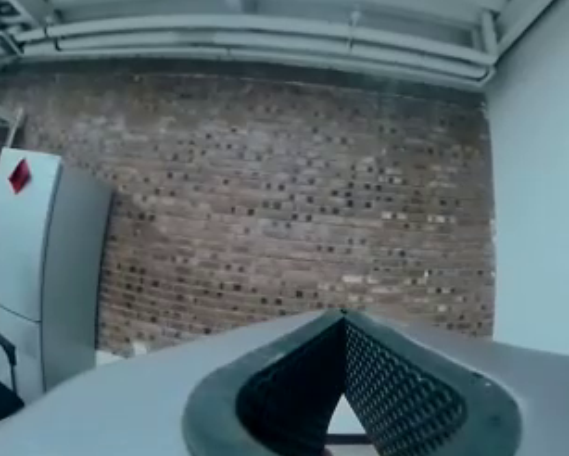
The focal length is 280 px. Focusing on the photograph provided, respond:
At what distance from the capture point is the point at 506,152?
56.96 inches

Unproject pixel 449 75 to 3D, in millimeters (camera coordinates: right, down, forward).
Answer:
(1118, -1035, 1511)

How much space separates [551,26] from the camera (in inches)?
34.22

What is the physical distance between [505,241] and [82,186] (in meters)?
2.572

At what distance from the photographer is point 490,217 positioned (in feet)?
5.240

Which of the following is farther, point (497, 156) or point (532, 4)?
point (497, 156)

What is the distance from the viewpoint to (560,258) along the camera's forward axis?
1016 mm

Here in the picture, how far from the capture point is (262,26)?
1.384 metres

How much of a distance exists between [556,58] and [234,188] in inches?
81.43

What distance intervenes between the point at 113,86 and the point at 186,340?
73.01 inches

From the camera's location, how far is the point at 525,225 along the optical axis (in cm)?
129.6

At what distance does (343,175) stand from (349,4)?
1.187m

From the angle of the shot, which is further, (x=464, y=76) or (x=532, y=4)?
(x=464, y=76)

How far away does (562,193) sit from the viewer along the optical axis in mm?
994

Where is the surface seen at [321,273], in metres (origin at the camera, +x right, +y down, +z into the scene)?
(0.215, 0.273, 1.670)

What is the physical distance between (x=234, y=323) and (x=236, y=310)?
0.079 m

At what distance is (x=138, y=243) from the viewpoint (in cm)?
175.3

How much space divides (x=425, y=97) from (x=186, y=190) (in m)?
1.768

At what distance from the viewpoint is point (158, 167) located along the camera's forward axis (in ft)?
5.830

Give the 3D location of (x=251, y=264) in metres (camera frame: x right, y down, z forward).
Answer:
(-0.198, 0.215, 1.699)
